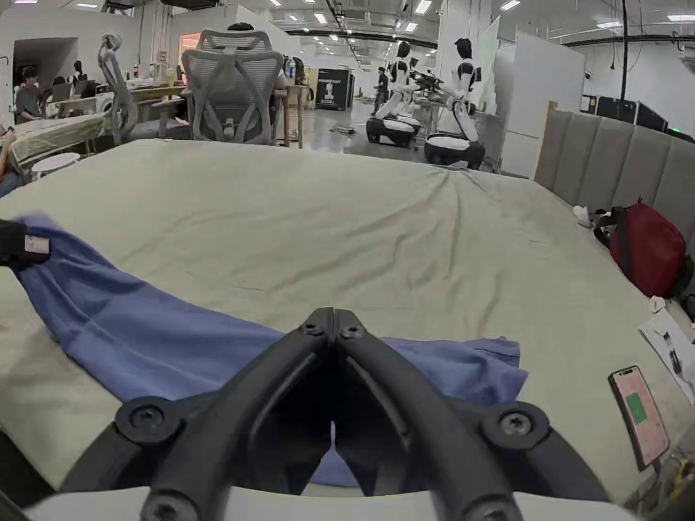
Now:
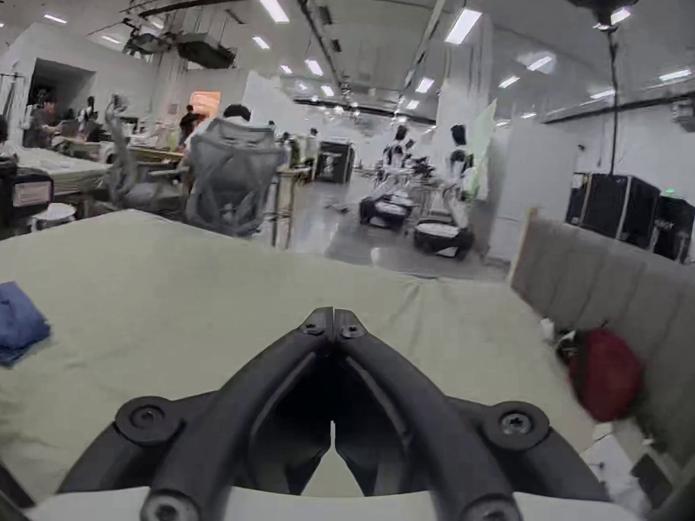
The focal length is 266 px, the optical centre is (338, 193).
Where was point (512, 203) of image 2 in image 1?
[520, 118]
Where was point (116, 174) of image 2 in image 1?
[116, 116]
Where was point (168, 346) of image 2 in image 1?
[195, 235]
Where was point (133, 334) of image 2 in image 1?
[154, 232]
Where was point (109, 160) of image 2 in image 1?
[107, 108]
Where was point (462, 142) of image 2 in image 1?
[468, 56]
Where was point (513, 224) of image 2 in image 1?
[524, 138]
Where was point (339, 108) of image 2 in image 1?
[333, 36]
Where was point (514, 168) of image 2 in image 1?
[522, 83]
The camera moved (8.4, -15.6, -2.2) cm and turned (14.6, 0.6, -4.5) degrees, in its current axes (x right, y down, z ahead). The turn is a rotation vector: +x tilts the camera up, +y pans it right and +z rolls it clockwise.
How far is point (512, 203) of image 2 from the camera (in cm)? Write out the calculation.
Same point in image 1: (520, 118)
Lens distortion: too large to triangulate
Depth by eye ≈ 271.5 cm
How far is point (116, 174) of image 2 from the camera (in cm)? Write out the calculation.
Same point in image 1: (116, 116)
Lens distortion: too large to triangulate
Depth by eye ≈ 145.6 cm
